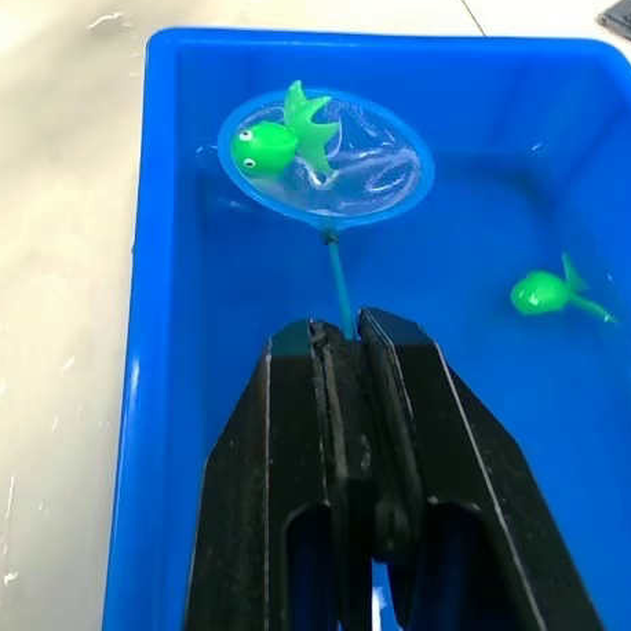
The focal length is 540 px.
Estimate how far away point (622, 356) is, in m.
0.216
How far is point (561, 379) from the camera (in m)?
0.210
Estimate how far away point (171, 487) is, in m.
0.124
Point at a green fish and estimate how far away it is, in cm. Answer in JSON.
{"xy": [269, 145], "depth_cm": 17.6}
